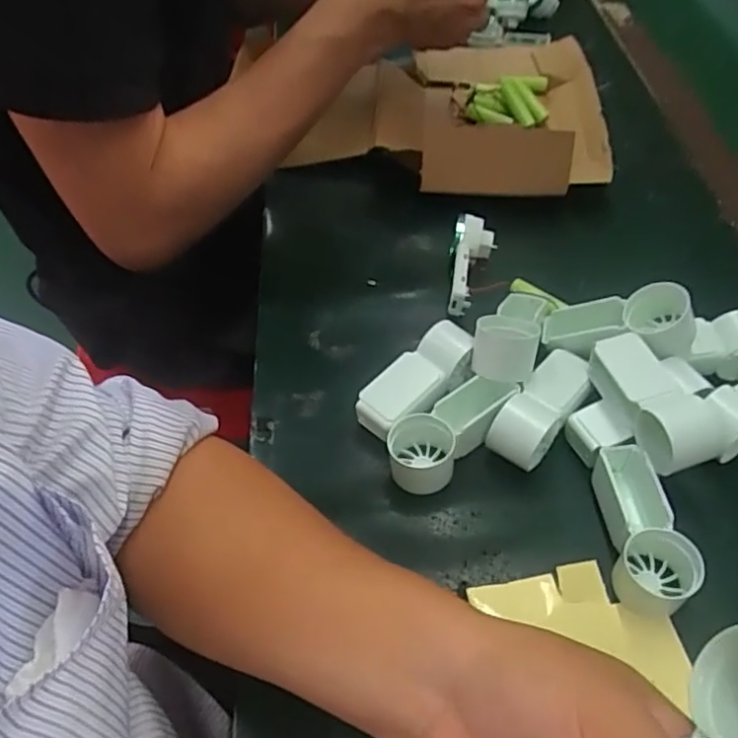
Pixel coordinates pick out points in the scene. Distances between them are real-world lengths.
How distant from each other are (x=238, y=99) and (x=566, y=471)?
358mm

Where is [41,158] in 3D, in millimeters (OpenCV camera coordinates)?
(-226, -144, 473)

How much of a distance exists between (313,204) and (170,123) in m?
0.150

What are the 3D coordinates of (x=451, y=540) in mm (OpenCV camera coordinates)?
(49, 102, 372)

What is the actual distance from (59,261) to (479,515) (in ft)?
1.302

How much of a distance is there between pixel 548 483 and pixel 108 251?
1.231ft

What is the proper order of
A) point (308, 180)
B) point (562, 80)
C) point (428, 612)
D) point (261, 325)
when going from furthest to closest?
point (562, 80) > point (308, 180) > point (261, 325) > point (428, 612)

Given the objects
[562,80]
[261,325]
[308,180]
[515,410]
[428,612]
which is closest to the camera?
[428,612]

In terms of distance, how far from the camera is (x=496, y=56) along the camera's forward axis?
735mm

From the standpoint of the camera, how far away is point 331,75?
0.516m

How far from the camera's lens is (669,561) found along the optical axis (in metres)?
0.348

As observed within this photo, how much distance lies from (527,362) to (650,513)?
118 mm

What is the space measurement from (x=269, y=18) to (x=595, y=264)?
1.520ft

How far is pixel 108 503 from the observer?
0.888 feet

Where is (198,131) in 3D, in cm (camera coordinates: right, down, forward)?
(-12.2, -17.1, 49.0)

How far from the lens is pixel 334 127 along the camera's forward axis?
700 mm

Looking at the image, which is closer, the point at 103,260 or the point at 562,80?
the point at 103,260

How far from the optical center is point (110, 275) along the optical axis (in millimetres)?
539

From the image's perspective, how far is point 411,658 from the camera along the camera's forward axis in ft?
0.743

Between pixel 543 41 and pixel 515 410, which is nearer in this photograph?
pixel 515 410

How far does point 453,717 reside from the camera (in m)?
0.208

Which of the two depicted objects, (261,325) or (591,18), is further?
(591,18)

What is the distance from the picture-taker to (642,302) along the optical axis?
42.1 centimetres
